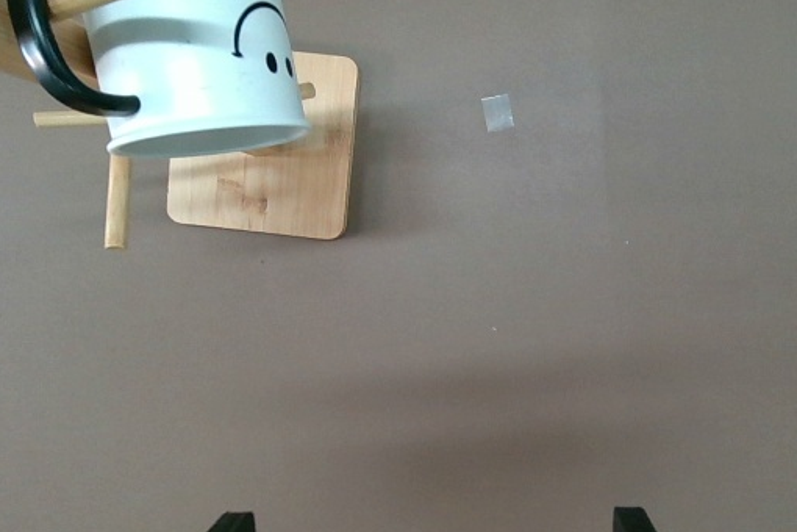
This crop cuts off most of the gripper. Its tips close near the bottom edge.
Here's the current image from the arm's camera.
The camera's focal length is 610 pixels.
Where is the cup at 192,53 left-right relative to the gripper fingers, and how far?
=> left by 11.1 cm
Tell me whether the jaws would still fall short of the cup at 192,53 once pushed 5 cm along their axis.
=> yep
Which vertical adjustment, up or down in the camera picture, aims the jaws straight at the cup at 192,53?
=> up
